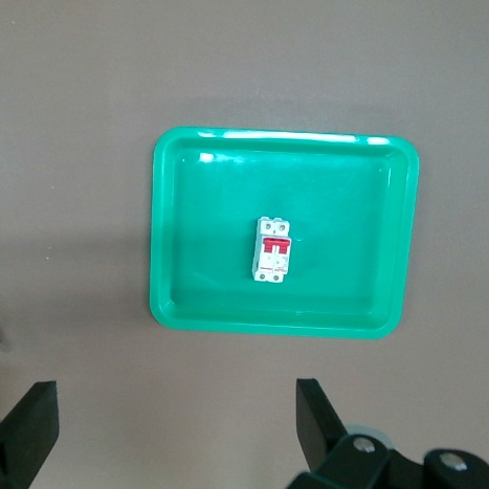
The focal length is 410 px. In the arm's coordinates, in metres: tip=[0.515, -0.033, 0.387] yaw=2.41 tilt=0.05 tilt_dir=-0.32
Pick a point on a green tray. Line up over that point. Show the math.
Green tray: pixel (343, 190)
Going straight down, the gripper lands at: (206, 244)
Gap right in the image ≈ 0.182 m
Gap up in the image ≈ 0.072 m
Image right, in the arm's axes = (cos(yaw), sin(yaw)) = (cos(2.41), sin(2.41)) = (-0.744, 0.668)
Image up, in the arm's axes = (-sin(yaw), cos(yaw)) = (-0.668, -0.744)
Move = gap right * image right + gap up * image up = 0.182 * (-0.744, 0.668) + 0.072 * (-0.668, -0.744) = (-0.184, 0.068) m
New position = tip + move = (0.515, -0.033) + (-0.184, 0.068) = (0.331, 0.035) m
Length of the move = sqrt((-0.184)^2 + 0.068^2) = 0.196 m
Lined up to begin with (within 0.02 m)? 0.196 >= 0.02, so no
